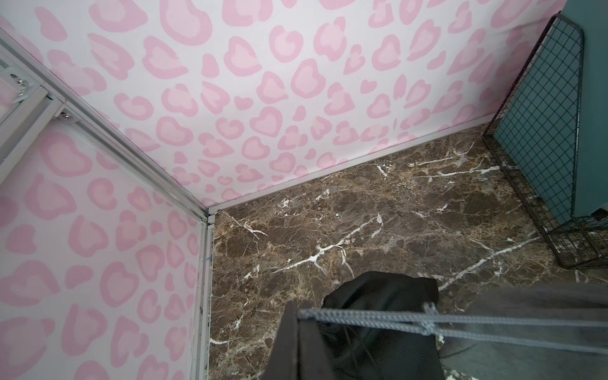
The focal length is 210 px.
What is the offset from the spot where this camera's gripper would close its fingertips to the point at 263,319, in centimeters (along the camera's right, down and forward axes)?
(-6.9, 20.4, 34.9)

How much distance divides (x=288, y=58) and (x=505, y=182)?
1.694 feet

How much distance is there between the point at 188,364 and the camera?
46.7cm

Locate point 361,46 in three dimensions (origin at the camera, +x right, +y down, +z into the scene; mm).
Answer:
(119, -249, 395)

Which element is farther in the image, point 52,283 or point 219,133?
point 219,133

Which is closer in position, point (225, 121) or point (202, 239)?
point (225, 121)

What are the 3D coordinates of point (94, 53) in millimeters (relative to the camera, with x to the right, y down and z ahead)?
(-312, -197, 327)

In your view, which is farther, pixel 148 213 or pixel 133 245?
pixel 148 213

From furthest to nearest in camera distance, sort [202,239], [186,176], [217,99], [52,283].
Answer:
[202,239] > [186,176] > [217,99] > [52,283]

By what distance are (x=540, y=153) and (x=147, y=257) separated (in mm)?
796

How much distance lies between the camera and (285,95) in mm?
437

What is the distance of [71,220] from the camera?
338 mm

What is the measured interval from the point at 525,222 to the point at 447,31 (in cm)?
37.5

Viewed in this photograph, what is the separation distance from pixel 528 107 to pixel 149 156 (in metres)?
0.780

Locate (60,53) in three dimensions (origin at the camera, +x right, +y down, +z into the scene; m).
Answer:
(-0.355, -0.192, 0.319)

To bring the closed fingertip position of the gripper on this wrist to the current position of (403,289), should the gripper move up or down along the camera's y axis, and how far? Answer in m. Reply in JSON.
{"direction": "down", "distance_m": 0.102}

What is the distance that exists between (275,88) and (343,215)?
0.306 metres

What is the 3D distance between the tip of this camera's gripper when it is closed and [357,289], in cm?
31.8

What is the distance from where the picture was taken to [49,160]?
328 millimetres

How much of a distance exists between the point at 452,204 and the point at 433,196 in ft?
0.129

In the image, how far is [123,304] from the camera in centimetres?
38.1

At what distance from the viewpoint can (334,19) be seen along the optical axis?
14.02 inches

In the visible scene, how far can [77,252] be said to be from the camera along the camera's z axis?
334mm

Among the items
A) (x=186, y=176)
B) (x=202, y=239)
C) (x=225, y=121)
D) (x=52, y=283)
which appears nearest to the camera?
(x=52, y=283)

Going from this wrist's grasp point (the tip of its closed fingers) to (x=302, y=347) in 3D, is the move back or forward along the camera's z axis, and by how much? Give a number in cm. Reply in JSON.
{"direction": "back", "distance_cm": 2.8}

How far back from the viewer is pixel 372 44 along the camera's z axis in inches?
15.59

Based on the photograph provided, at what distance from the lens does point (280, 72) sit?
1.317ft
